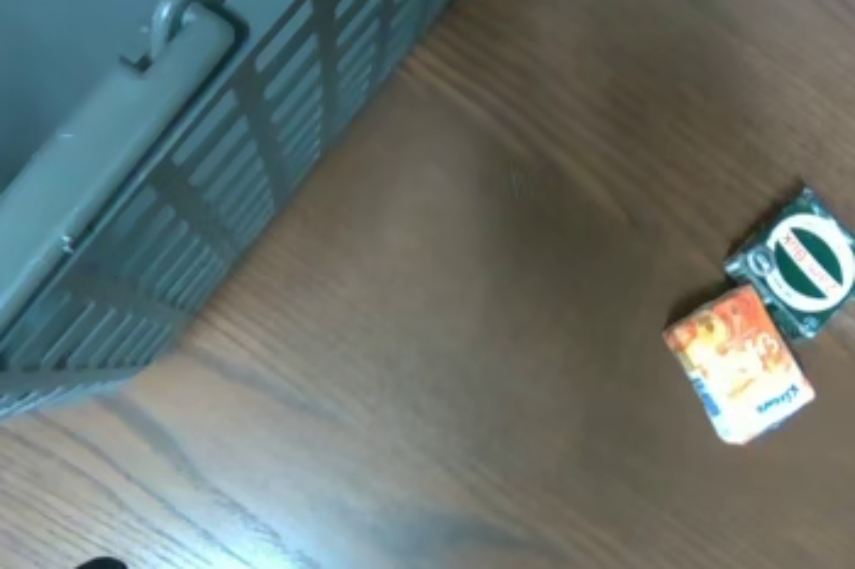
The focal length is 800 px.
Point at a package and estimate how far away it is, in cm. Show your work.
Position in the image: (729, 345)
Edges: (705, 305), (774, 426)
Apparent span = √((774 − 705)² + (426 − 305)²) = 139 px
Physical span ≈ 7.6 cm
Distance from the camera = focal length × physical span ÷ apparent span = 800 × 7.6 ÷ 139 = 43.7 cm
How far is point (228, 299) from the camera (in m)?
0.42
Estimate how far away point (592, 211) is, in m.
0.46
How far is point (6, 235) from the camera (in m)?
0.17
